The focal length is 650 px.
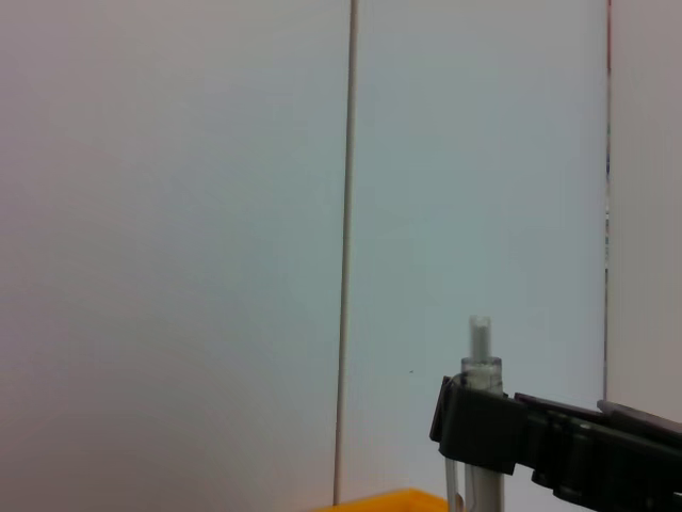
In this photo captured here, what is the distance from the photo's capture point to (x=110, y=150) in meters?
0.367

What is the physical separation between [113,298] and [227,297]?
0.072m

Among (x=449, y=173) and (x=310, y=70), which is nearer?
(x=310, y=70)

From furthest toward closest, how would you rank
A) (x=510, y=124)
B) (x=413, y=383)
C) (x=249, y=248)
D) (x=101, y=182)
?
1. (x=510, y=124)
2. (x=413, y=383)
3. (x=249, y=248)
4. (x=101, y=182)

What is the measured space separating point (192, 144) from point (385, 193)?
16.3 centimetres

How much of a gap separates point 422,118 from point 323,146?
0.358 ft

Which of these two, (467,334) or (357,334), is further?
(467,334)

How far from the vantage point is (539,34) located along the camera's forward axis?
0.642 m

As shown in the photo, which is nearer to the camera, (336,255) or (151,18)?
(151,18)

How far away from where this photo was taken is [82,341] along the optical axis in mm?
355

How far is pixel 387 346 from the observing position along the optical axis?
1.639 ft

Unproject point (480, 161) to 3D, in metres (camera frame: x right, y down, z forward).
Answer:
(0.129, -0.086, 0.577)

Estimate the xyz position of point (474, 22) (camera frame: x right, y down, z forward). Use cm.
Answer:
(12.3, -20.7, 57.4)

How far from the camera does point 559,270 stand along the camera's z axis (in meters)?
0.660

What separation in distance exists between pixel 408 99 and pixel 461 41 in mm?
91

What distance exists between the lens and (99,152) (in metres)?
0.363

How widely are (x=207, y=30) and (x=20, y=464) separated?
0.884 feet

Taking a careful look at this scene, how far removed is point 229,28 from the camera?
415 millimetres

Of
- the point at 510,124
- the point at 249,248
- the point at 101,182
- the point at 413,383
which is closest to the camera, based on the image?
the point at 101,182

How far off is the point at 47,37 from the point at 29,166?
70mm

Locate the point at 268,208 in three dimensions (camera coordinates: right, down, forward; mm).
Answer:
(-44, -33, 430)

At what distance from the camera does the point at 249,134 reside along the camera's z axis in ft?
1.387

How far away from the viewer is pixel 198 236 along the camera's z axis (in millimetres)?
398
